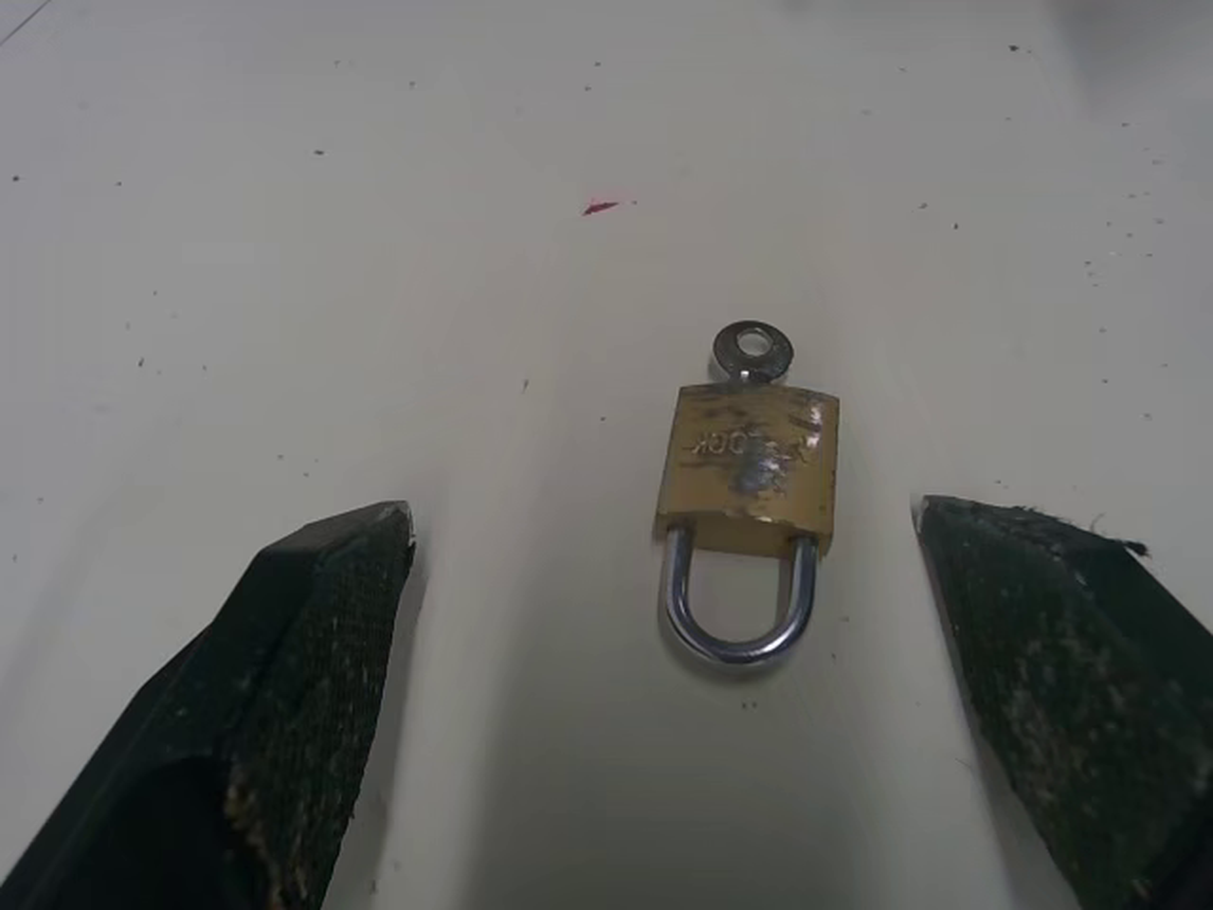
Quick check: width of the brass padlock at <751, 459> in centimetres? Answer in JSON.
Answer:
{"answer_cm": 2.2}
